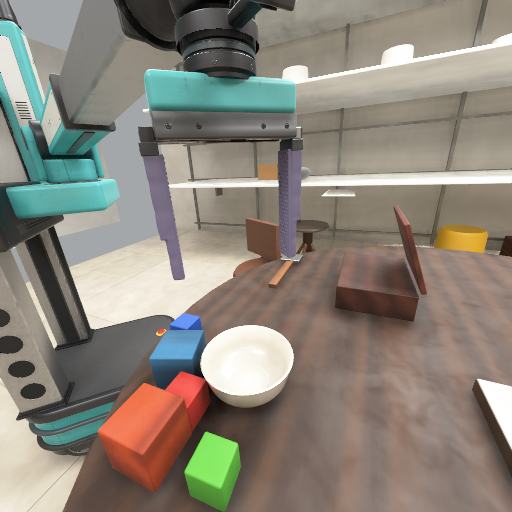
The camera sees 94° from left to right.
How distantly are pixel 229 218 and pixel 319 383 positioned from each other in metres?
3.69

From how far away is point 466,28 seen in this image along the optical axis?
2.18 meters

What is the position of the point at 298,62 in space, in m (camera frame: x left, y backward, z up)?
(-0.493, -2.771, 2.244)

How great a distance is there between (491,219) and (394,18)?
7.468 ft

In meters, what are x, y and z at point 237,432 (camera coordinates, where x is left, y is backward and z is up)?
(0.018, -0.235, -0.174)

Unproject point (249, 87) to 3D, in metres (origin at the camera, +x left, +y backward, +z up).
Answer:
(0.006, -0.202, 0.143)

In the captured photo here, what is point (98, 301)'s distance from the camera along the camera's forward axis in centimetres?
203.8

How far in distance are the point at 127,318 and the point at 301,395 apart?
1843 millimetres

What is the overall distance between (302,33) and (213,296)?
3.27m

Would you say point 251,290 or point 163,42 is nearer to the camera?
point 163,42

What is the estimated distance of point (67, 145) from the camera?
0.65 metres

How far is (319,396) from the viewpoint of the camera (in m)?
0.27

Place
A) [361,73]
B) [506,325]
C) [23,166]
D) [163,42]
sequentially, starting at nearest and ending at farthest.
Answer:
[163,42]
[506,325]
[23,166]
[361,73]

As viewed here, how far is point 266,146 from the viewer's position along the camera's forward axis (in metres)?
3.24

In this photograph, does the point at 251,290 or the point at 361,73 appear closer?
the point at 251,290

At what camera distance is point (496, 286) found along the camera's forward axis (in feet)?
1.53

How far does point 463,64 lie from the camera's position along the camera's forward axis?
157.2cm

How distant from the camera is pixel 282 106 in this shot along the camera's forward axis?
217 mm

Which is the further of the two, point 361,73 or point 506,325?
point 361,73

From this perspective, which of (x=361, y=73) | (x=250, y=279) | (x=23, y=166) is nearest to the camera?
(x=250, y=279)

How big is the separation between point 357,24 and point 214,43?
3361 mm

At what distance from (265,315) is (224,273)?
2058 millimetres

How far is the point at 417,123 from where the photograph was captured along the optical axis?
8.164 feet
